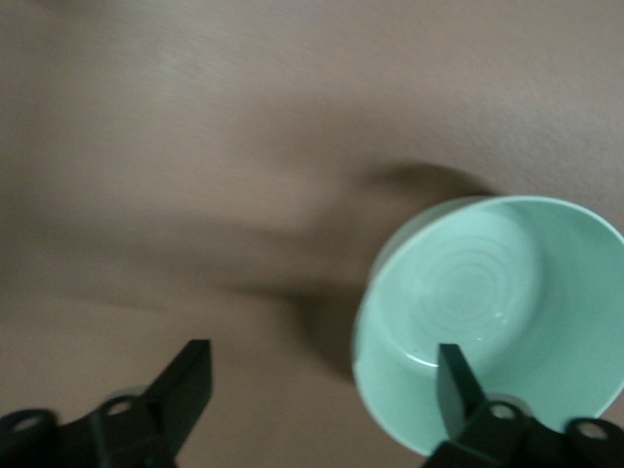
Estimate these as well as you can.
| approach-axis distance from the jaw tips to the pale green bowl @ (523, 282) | 4.9 centimetres. |
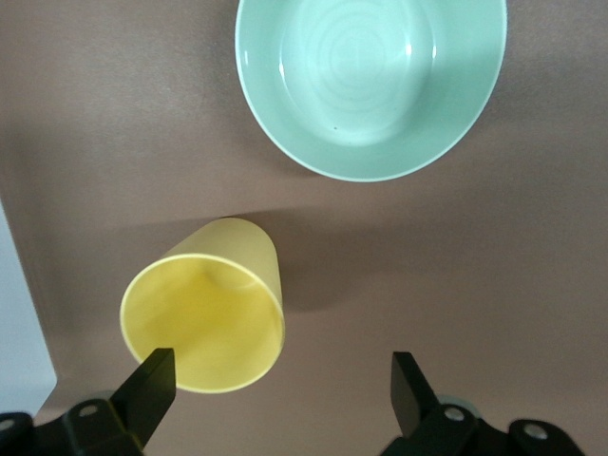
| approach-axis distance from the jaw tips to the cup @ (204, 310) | 6.7 centimetres. |
